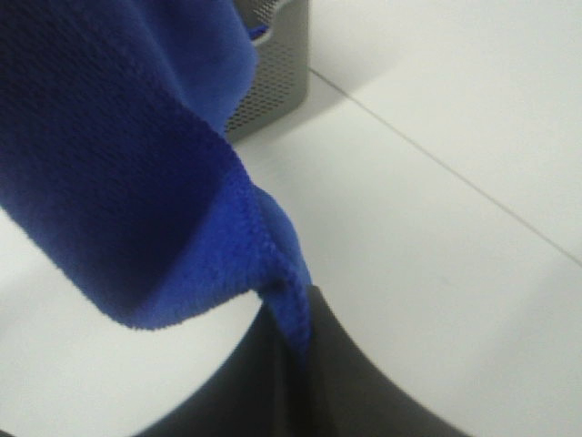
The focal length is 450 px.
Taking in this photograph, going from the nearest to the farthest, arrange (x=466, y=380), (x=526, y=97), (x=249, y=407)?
(x=249, y=407), (x=466, y=380), (x=526, y=97)

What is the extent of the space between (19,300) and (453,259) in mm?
524

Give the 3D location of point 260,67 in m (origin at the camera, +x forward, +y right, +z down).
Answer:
(0.588, -0.040, -0.174)

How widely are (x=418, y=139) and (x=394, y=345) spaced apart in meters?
0.296

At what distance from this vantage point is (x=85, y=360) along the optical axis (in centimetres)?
51.0

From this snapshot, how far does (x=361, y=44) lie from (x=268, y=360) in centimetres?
76.7

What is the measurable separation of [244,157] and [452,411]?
16.13 inches

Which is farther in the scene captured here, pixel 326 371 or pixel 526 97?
pixel 526 97

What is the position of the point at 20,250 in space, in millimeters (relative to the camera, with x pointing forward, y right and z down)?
(600, -353, 63)

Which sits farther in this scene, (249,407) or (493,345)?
(493,345)

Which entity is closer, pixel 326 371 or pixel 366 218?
pixel 326 371

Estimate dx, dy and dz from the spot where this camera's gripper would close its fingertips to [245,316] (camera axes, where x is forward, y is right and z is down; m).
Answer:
(0.403, -0.053, 0.099)

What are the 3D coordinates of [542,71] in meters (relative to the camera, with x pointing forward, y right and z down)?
(0.697, 0.381, -0.199)

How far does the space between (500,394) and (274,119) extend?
1.487 ft

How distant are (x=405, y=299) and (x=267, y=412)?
0.478 m

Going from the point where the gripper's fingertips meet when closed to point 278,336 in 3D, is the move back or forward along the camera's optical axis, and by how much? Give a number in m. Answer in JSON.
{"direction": "back", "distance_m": 0.030}

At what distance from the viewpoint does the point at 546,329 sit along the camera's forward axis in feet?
1.598

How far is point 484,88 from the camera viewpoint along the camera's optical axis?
27.21 inches

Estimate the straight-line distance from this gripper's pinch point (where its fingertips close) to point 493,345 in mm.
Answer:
437

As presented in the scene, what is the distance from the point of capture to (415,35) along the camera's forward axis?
0.778m

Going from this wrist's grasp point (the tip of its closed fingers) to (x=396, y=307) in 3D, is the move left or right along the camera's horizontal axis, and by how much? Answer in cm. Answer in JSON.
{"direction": "right", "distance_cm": 11.8}

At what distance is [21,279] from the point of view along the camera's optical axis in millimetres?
575

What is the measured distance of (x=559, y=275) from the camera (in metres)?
0.518

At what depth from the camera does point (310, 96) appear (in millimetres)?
718

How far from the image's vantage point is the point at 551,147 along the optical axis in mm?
616

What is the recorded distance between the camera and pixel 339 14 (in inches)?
32.71

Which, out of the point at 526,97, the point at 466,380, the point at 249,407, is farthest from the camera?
the point at 526,97
